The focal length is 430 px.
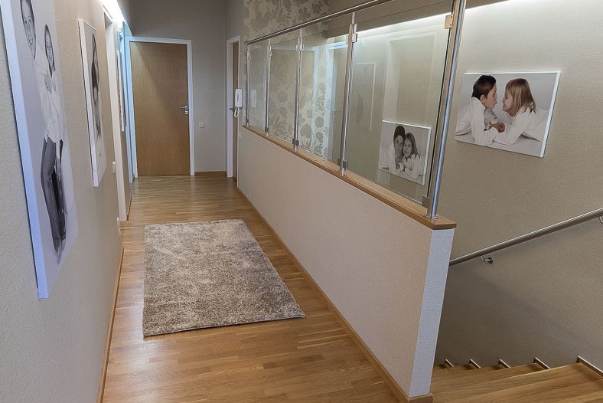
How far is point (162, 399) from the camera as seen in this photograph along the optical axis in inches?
85.6

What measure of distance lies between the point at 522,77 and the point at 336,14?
4.69 feet

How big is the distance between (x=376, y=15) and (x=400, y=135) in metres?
0.92

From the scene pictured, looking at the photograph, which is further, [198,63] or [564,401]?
[198,63]

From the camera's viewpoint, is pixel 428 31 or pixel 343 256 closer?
pixel 428 31

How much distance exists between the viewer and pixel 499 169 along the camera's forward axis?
3.43m

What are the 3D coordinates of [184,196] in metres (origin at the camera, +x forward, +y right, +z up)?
(5.94, -1.63, 0.07)

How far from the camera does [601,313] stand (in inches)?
107

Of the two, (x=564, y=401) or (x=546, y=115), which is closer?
(x=564, y=401)

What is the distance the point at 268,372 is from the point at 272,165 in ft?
8.28

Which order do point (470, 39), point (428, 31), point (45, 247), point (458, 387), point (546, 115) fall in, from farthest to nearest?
1. point (470, 39)
2. point (546, 115)
3. point (458, 387)
4. point (428, 31)
5. point (45, 247)

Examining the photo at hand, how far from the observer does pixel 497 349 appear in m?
3.59

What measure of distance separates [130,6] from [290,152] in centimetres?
391

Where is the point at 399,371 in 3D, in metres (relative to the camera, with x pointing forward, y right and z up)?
(2.30, 0.52, -0.90)

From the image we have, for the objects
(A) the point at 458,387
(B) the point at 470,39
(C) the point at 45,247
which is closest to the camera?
(C) the point at 45,247

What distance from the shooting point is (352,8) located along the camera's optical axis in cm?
259

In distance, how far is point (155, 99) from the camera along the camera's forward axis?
270 inches

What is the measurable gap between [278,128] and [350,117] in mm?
1771

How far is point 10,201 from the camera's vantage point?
0.90 meters

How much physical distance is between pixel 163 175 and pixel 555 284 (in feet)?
19.4

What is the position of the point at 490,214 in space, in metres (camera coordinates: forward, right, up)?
(3.57, 1.53, -0.11)

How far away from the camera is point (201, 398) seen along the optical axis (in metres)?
2.21

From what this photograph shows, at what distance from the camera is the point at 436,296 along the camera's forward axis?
2.10 m
